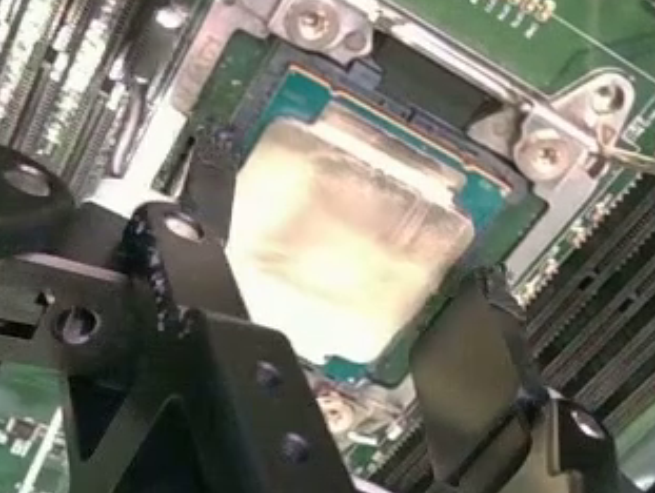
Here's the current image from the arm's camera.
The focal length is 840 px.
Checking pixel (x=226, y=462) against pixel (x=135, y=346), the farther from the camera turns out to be pixel (x=135, y=346).
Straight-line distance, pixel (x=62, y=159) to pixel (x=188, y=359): 7.4 centimeters.
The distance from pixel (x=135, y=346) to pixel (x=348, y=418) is 8.1 centimeters.
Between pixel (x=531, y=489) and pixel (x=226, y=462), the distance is 4.7 centimeters.
